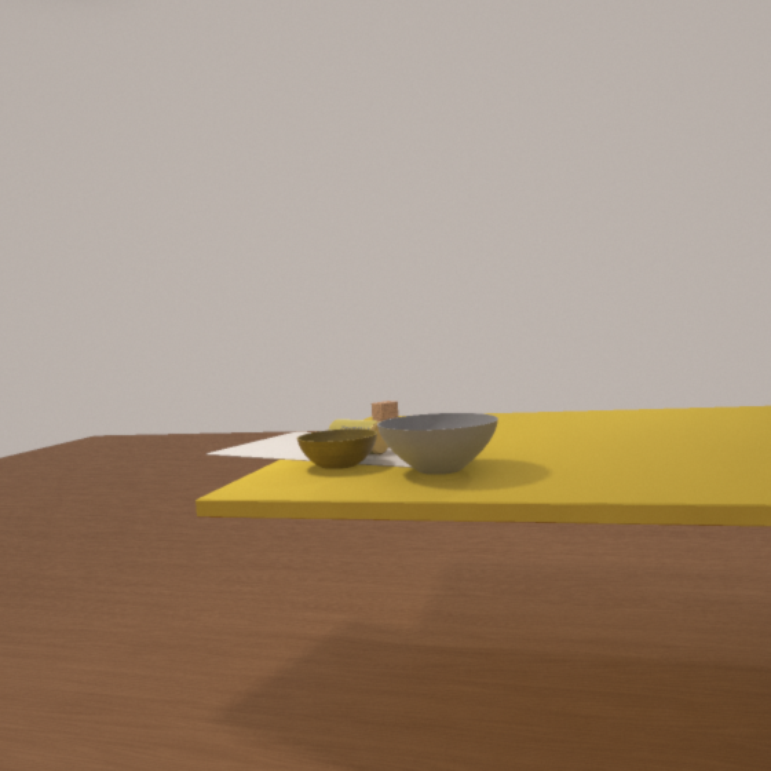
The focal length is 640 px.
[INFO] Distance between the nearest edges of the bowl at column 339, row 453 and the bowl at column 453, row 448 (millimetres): 30
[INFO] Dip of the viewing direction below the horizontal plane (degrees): 4
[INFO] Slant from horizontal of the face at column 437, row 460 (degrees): 45
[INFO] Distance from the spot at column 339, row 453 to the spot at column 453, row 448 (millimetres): 219
